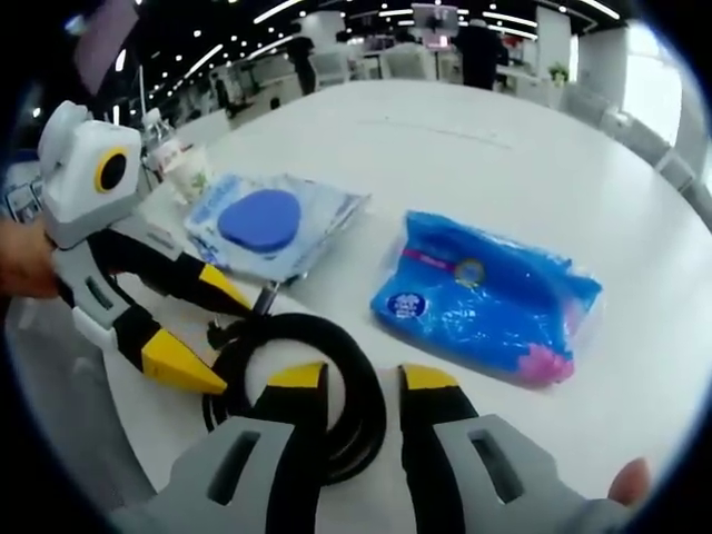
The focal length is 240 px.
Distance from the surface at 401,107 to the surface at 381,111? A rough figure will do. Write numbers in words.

six centimetres

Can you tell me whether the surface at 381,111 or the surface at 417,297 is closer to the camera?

the surface at 417,297

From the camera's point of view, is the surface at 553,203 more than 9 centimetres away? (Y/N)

Y

